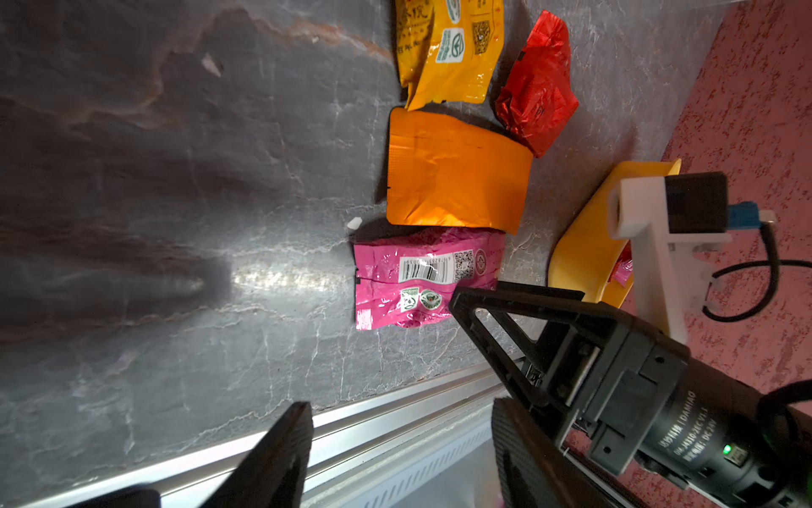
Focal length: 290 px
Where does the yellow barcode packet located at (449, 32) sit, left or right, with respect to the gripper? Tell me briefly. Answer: Right, that's it.
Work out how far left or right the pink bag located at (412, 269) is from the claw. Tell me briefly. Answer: Approximately 0.6 centimetres to the right.
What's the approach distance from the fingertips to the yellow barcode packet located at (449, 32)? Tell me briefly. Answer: 8.3 centimetres along the approach axis.
